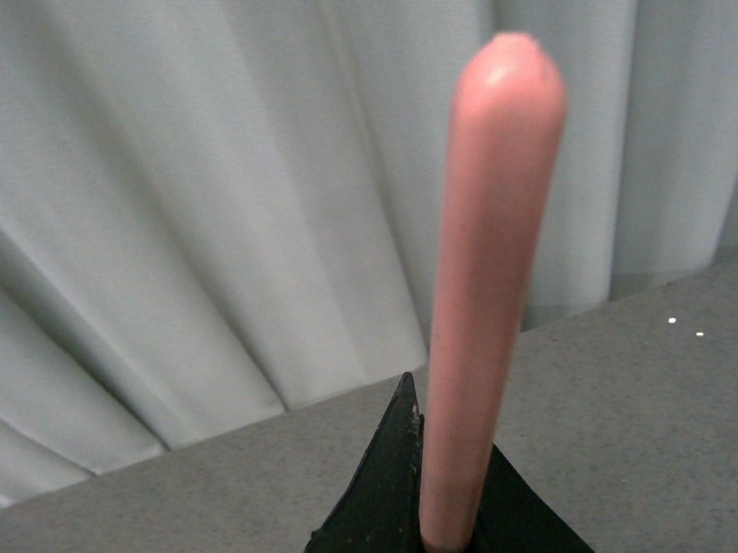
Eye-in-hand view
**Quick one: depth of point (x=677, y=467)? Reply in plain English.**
The scene depth at point (x=677, y=467) is 36.5 centimetres.

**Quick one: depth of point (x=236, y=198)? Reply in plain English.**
The scene depth at point (x=236, y=198) is 36.0 centimetres.

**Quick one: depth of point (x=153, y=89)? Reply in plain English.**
The scene depth at point (x=153, y=89) is 30.9 centimetres.

